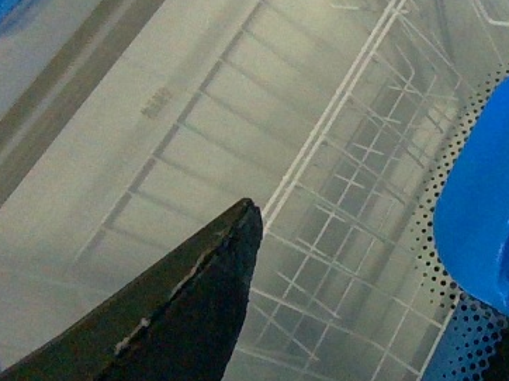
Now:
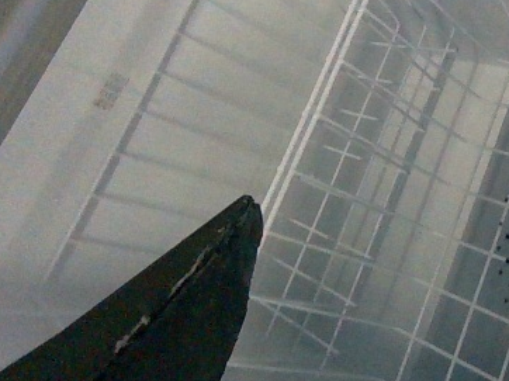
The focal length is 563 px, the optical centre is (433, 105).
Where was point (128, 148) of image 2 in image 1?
[163, 153]
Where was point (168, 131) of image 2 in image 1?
[198, 143]
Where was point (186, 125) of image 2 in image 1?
[215, 140]
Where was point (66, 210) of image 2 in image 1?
[103, 200]
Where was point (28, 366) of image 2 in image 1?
on the gripper
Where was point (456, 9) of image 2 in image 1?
[463, 62]
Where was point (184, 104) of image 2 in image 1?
[216, 122]
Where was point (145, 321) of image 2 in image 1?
on the gripper
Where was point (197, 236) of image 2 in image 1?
on the gripper
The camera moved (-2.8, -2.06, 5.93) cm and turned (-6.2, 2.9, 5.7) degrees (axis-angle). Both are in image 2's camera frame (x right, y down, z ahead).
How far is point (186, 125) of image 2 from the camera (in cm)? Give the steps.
In image 1: (215, 140)
Lens distortion: small
With the camera's turn undone = (215, 140) rotated by (6.2, -2.9, -5.7) degrees = (184, 103)
Shift in y = 103 - 125 = -22 px
Pixels from centre = 103 - 105 = -2 px
Depth = (focal length × move down - pixels from centre × move ahead) / shift = (563 × (-2.06) - (-2) × 5.93) / (-22) = (-1159.78 - (-11.86)) / (-22) = -1147.92 / (-22) = 52.2 cm
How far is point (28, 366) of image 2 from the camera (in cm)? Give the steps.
In image 1: it moves with the camera, so can't triangulate
Depth ≈ 6.3 cm
